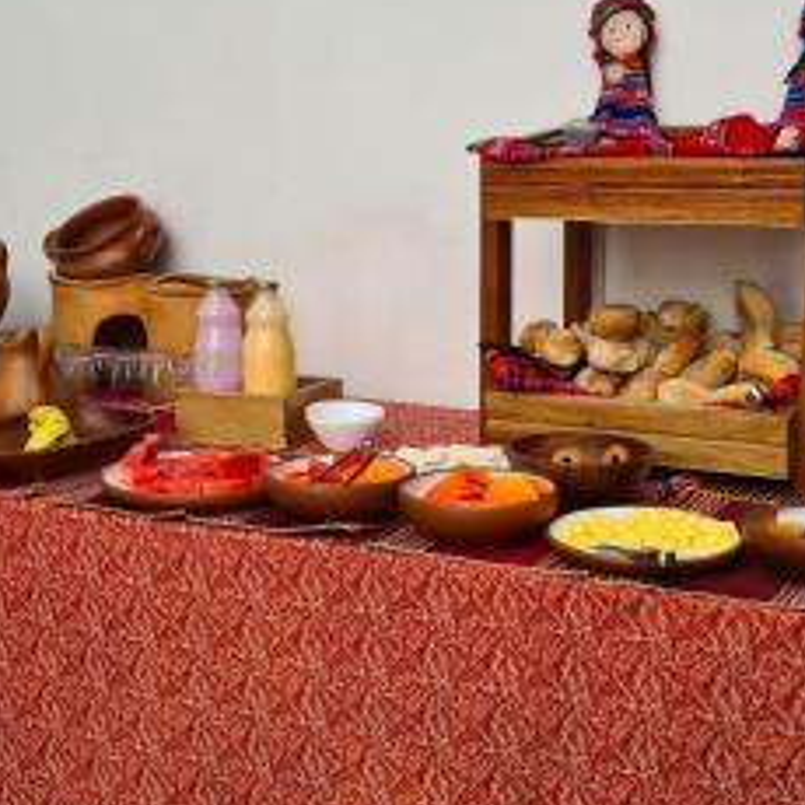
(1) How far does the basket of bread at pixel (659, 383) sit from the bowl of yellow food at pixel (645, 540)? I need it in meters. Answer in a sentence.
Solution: The 3D distance between the bowl of yellow food at pixel (645, 540) and the basket of bread at pixel (659, 383) comes to 0.4 m.
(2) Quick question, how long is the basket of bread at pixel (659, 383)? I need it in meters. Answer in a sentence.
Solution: The longest visible dimension of the basket of bread at pixel (659, 383) is 0.5 m.
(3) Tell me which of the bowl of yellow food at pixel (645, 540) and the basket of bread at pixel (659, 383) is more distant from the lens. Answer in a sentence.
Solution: Measured from the camera, the farther of the bowl of yellow food at pixel (645, 540) and the basket of bread at pixel (659, 383) is the basket of bread.
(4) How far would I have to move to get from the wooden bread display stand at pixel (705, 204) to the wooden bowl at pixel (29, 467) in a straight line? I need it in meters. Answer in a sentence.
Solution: Between the wooden bread display stand at pixel (705, 204) and the wooden bowl at pixel (29, 467), the distance is 1.1 m.
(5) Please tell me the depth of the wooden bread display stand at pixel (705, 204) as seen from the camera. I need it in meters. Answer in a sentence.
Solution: From the lens, the wooden bread display stand at pixel (705, 204) is about 2.3 m away.
